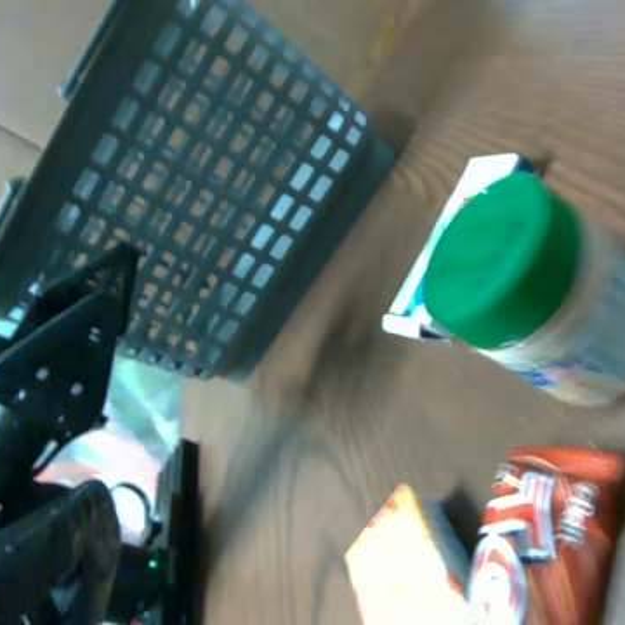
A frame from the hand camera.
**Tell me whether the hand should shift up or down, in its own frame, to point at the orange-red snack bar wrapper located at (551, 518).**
Down

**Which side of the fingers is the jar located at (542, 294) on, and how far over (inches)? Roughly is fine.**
Right 2in

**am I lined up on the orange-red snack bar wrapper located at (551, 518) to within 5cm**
No

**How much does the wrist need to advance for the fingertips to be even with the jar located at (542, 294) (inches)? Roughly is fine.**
Roughly 4in

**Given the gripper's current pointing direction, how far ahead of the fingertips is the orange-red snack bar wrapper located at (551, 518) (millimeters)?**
Roughly 85mm

